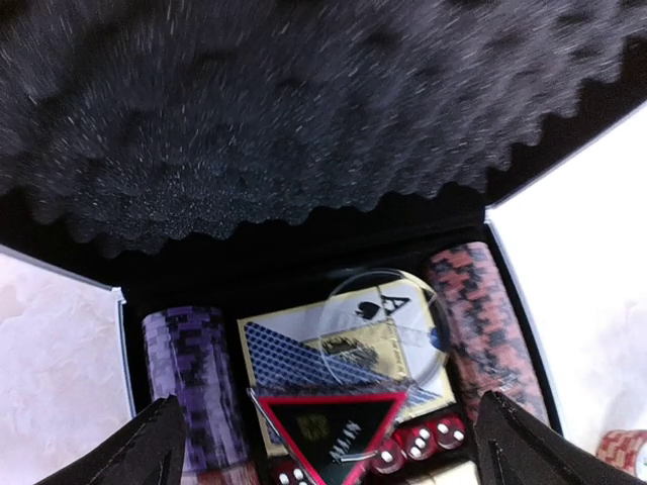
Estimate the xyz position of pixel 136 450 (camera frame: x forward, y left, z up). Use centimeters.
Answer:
(6.7, 4.4, -4.9)

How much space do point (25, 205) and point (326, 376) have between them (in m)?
0.134

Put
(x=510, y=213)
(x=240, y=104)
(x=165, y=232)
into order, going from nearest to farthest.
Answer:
(x=240, y=104) → (x=165, y=232) → (x=510, y=213)

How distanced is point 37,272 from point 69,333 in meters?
0.053

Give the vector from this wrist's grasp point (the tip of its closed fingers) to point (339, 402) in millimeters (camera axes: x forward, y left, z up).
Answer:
(42, -5, -14)

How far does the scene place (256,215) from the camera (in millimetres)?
144

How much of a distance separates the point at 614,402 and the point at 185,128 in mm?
291

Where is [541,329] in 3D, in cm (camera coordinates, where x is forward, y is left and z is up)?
(19.6, -13.9, -5.6)

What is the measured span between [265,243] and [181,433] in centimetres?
8.9

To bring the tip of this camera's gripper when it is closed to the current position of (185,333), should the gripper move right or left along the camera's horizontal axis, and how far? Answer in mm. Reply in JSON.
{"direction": "left", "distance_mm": 59}

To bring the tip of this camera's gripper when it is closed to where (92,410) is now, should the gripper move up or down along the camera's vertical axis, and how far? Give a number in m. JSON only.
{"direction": "down", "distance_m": 0.043}

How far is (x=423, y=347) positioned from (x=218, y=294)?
96 millimetres

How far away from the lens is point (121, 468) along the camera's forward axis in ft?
0.194

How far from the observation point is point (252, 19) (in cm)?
5.0

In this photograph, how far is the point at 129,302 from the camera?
149mm

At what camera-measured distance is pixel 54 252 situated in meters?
0.098

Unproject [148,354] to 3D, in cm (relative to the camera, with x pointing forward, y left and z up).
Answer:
(13.8, 7.7, -4.8)

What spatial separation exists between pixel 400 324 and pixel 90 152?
0.141 metres

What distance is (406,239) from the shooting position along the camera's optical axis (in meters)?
0.171

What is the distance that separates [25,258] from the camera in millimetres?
84

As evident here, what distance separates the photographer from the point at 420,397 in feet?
0.494

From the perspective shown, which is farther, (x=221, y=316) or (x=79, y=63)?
(x=221, y=316)

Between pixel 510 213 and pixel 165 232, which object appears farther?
pixel 510 213

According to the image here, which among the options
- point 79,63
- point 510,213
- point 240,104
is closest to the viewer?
point 79,63

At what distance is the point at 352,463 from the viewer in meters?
0.127

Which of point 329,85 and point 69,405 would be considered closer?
point 329,85

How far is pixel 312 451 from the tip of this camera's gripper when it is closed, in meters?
0.048
